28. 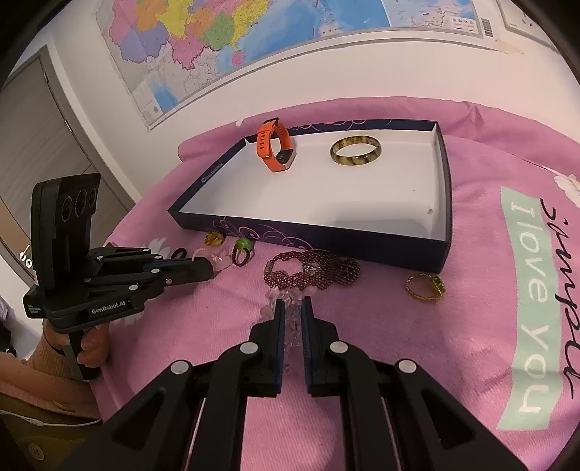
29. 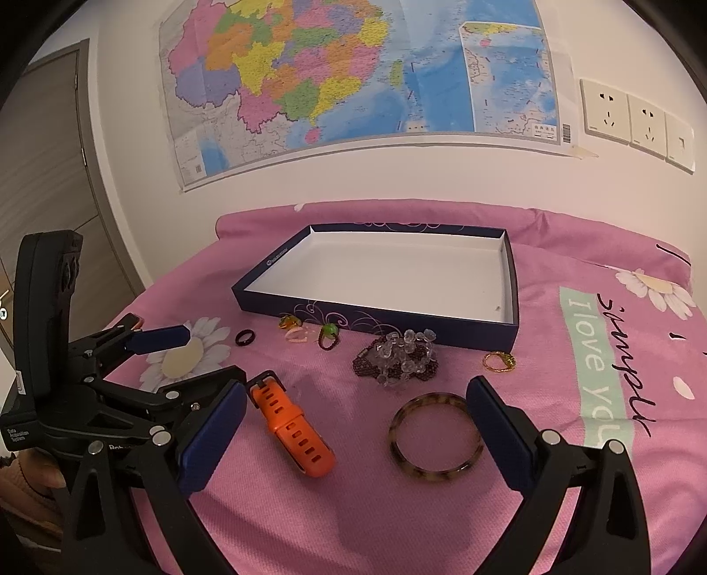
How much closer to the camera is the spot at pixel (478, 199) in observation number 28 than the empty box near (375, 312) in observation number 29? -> 8.4 centimeters.
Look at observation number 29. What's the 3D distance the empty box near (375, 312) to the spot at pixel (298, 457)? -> 13.7 centimeters.
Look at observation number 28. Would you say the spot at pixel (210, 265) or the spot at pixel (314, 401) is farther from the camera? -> The spot at pixel (210, 265).
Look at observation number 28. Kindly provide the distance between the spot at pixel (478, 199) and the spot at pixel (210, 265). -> 24.3 centimeters.
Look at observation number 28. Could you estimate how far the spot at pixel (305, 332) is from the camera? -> 9.1 centimeters.
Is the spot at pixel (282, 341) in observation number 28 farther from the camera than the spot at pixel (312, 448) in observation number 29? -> No.
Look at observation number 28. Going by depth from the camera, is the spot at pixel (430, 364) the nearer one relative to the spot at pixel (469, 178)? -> Yes.
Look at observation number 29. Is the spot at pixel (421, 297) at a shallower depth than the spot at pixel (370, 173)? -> Yes.
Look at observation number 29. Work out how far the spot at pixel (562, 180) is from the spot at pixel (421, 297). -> 30.2 centimeters.
